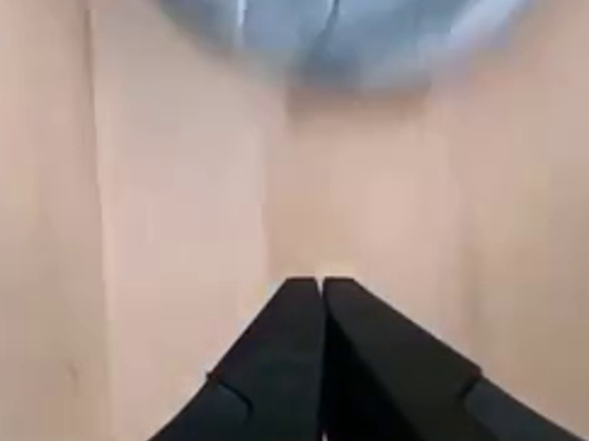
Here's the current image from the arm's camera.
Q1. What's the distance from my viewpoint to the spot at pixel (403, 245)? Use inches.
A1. 6.4 inches

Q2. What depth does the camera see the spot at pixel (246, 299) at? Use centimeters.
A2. 17.5 centimeters

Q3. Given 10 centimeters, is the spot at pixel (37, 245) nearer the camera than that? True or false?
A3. false

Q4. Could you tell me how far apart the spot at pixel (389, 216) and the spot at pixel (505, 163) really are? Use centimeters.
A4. 2.5 centimeters

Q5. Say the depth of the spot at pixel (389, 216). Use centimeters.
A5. 16.3 centimeters

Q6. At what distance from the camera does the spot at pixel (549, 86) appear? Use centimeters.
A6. 15.1 centimeters

